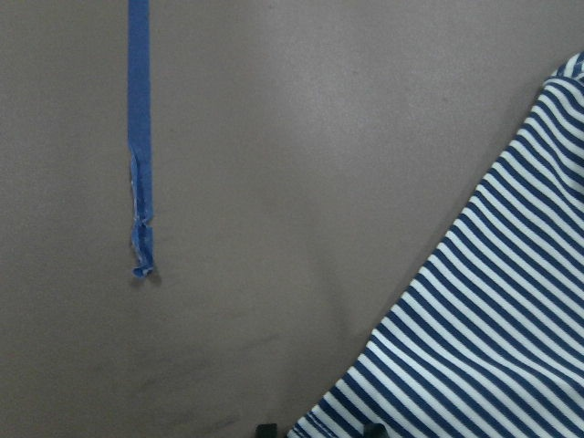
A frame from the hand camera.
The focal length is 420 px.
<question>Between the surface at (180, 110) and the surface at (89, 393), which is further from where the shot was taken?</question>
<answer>Looks like the surface at (180, 110).</answer>
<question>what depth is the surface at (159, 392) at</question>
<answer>I'd say 157 mm.</answer>
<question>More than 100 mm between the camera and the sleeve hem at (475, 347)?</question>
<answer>Yes.</answer>
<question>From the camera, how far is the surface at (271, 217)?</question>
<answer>It's about 176 mm away.</answer>
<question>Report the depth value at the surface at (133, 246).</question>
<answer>Roughly 170 mm from the viewpoint.</answer>
